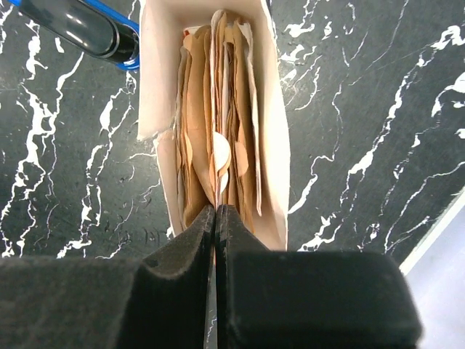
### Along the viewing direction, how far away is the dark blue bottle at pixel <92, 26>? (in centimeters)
17.5 centimeters.

